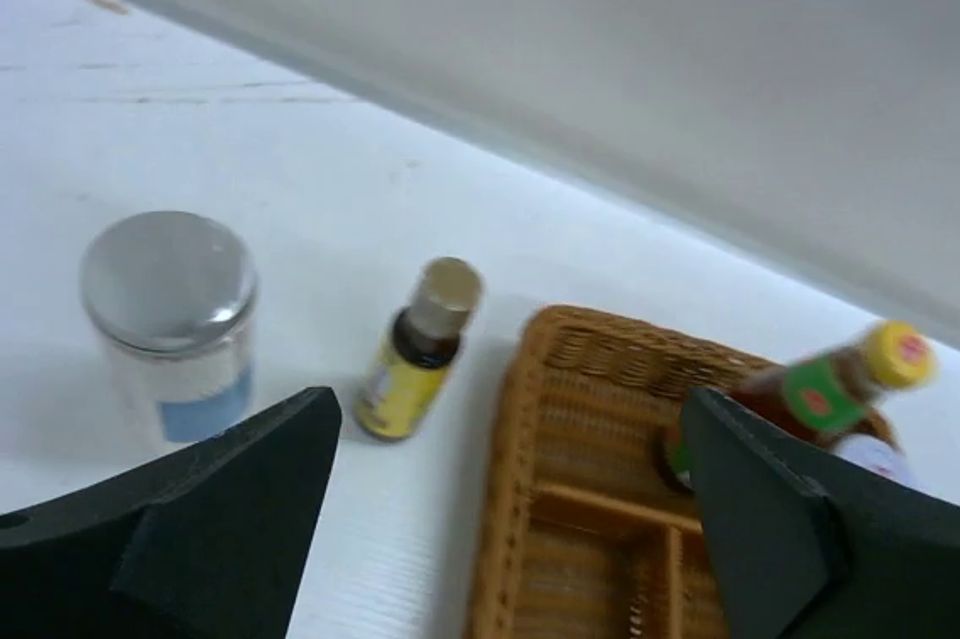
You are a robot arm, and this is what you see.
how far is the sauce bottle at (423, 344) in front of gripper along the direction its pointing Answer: 108 mm
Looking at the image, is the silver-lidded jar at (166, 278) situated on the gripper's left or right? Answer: Left
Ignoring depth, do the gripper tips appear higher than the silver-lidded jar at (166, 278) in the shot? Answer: No
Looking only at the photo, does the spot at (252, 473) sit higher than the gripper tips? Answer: No
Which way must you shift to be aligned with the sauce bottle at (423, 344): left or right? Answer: Left
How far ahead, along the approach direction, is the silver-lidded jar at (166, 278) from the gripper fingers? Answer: 87 mm
